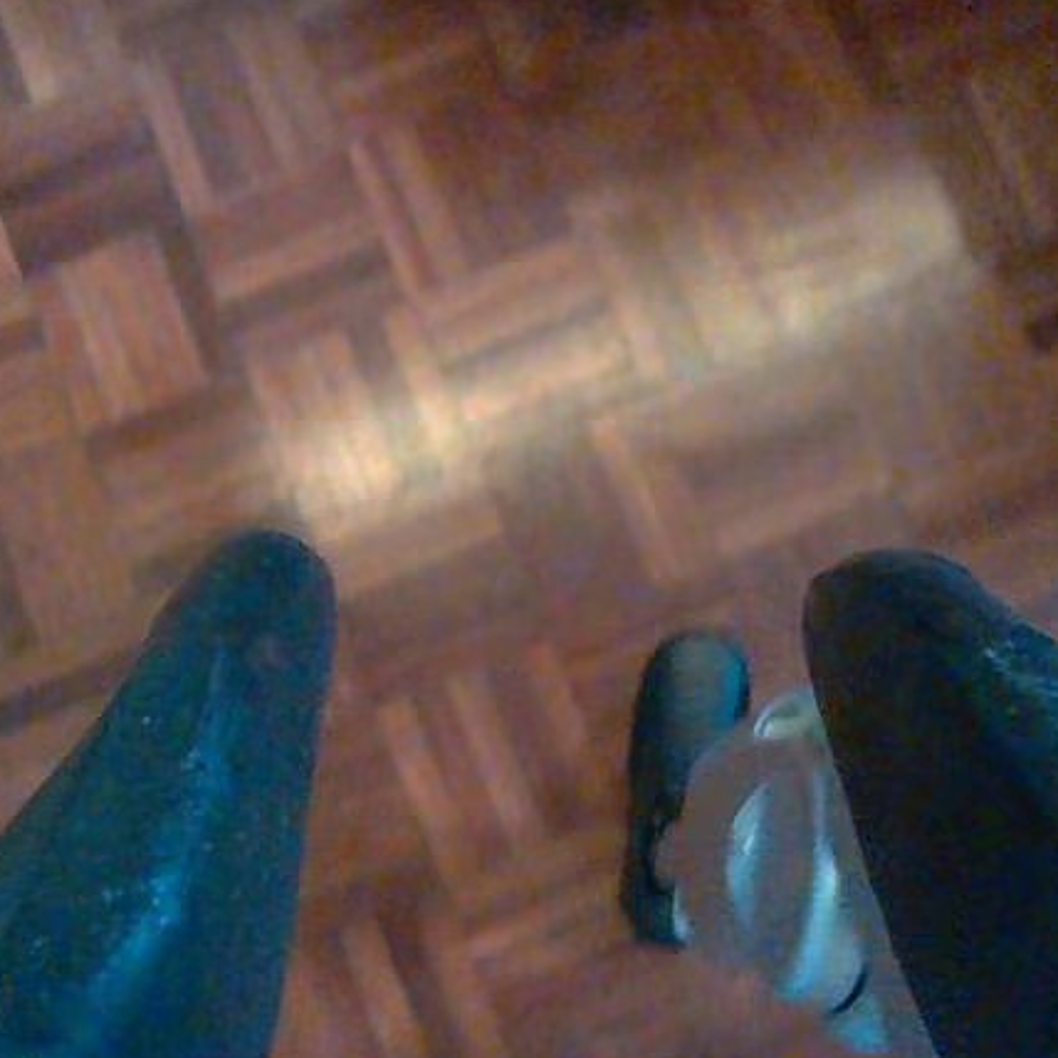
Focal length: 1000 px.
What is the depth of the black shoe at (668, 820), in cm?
62.4
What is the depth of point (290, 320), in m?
0.71
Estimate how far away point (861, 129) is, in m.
0.69
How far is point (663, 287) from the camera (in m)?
0.69
